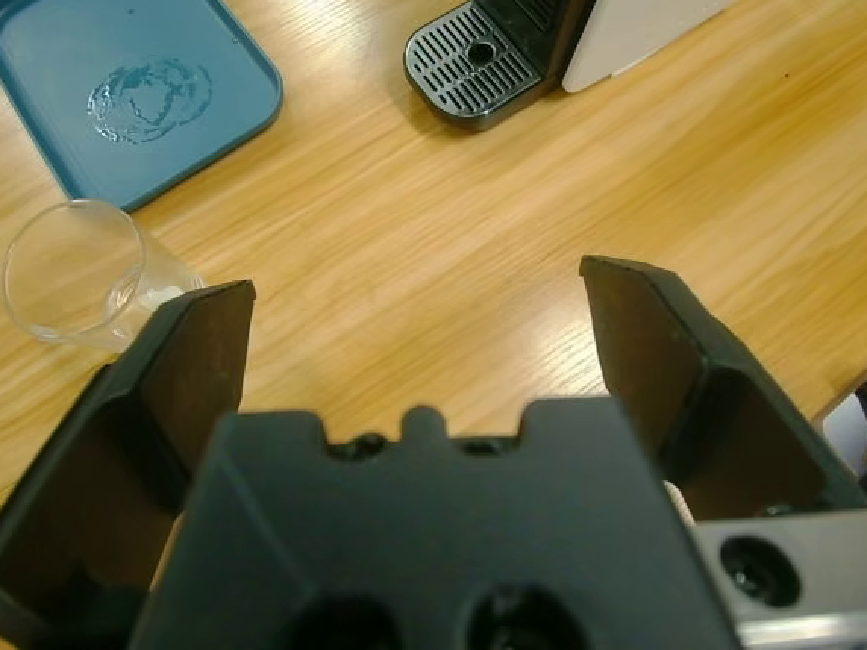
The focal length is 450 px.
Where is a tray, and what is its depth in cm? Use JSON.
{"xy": [134, 78], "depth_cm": 33.8}
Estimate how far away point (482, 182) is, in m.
0.322
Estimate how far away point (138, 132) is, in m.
0.328
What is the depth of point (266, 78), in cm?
33.8
